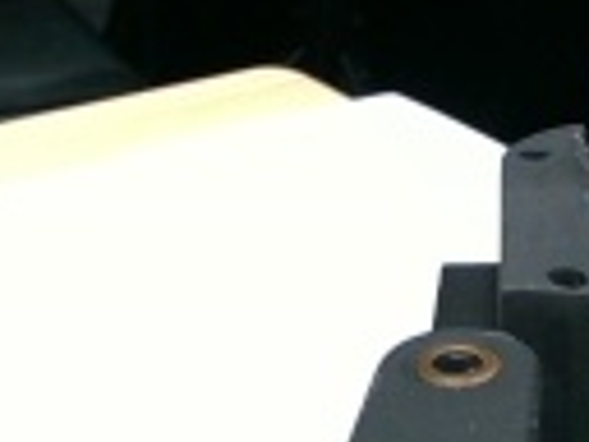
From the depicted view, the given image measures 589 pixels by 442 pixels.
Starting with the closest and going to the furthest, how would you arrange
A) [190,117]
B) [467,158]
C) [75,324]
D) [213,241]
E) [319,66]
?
[75,324] < [213,241] < [467,158] < [190,117] < [319,66]

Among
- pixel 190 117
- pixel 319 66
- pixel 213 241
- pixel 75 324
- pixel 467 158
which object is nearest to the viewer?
pixel 75 324

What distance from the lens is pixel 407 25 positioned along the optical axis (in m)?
1.41

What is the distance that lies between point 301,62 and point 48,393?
1.16 meters

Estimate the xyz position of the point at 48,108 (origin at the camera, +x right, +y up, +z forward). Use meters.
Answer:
(-0.235, 0.113, 1.095)

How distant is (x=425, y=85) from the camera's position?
4.657 ft

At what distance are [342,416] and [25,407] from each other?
0.10 meters

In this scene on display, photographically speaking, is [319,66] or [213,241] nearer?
[213,241]

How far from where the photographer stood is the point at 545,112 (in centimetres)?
127.2

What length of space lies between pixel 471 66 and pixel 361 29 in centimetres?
20.2

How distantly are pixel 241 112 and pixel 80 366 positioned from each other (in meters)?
0.26

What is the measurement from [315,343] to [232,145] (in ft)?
0.56

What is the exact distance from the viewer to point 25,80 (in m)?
1.09

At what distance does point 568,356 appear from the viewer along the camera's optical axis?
0.263ft

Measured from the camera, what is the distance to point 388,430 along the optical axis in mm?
68

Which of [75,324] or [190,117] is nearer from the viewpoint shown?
[75,324]

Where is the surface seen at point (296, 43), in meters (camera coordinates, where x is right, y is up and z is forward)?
(0.010, 0.258, 1.499)

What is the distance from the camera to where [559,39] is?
4.011 feet

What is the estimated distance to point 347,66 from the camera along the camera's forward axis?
4.883ft

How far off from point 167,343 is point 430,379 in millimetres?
334

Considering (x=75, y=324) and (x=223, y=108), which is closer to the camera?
(x=75, y=324)

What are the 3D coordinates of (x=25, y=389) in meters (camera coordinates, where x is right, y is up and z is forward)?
(-0.088, -0.057, 0.376)

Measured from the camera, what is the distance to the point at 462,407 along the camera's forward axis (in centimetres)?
6.9
